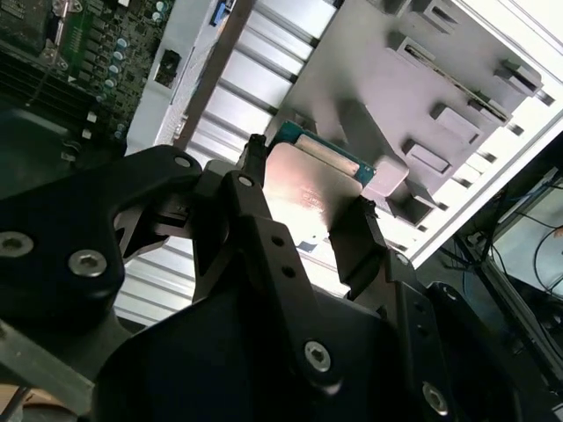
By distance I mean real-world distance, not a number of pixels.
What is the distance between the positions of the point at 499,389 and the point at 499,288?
4.051ft

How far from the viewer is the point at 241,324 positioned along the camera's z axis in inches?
2.77

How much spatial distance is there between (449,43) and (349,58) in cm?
9.6

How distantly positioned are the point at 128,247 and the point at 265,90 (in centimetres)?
30.1

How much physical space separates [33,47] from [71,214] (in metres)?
0.341

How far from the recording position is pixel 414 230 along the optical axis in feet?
1.546

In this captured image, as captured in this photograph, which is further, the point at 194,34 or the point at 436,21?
the point at 436,21

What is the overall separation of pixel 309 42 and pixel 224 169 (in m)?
0.267

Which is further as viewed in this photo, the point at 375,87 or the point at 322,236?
the point at 375,87

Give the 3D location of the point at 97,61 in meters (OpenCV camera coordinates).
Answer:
(-0.172, -0.139, 0.325)

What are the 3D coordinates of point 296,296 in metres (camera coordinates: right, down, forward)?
(0.003, 0.018, 0.073)

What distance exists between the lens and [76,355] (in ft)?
0.191

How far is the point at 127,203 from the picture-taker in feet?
0.268

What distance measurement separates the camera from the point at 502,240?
1383 mm

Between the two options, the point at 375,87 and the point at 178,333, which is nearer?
the point at 178,333

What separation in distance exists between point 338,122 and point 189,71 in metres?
0.201

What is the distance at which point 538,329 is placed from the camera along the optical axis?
107.8 cm

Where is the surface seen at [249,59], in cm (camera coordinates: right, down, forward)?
(-3.1, -15.0, 34.7)

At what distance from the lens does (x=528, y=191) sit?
1.151 m

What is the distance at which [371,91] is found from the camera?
35.9 cm

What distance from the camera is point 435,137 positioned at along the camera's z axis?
0.387 metres

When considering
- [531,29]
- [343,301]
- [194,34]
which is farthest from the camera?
[531,29]

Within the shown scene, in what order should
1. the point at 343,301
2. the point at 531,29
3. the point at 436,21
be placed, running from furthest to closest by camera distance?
the point at 531,29 > the point at 436,21 > the point at 343,301
